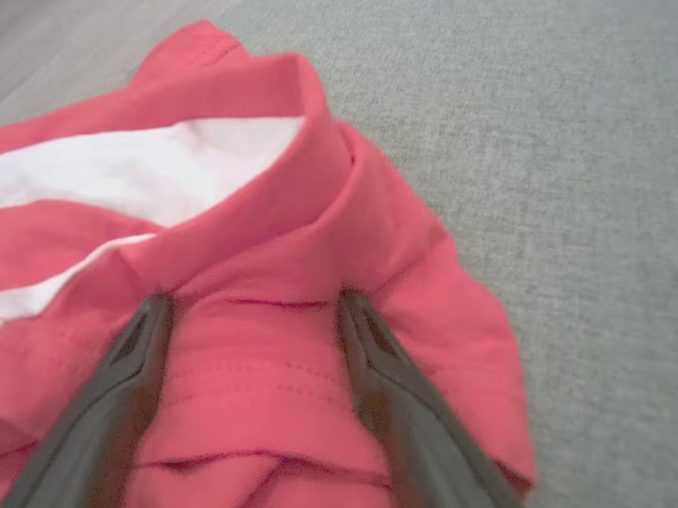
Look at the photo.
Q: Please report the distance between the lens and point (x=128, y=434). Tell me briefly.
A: Estimated at 6.8 centimeters.
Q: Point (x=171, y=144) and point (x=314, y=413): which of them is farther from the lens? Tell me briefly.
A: Point (x=171, y=144) is further away.
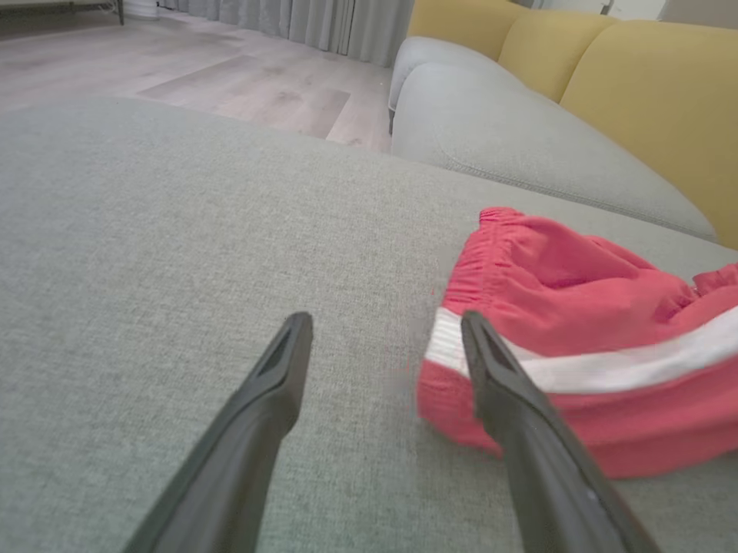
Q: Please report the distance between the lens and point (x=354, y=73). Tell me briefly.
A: Estimated at 275.5 centimeters.
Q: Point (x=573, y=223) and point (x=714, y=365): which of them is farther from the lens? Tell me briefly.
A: Point (x=573, y=223) is further away.
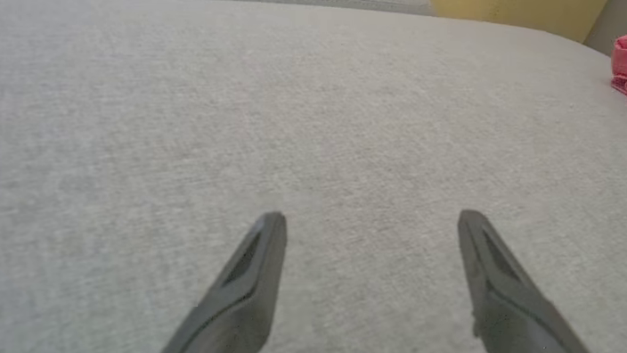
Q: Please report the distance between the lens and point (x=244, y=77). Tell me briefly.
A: Estimated at 21.2 centimeters.
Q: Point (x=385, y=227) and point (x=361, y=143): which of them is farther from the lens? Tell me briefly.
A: Point (x=361, y=143) is further away.
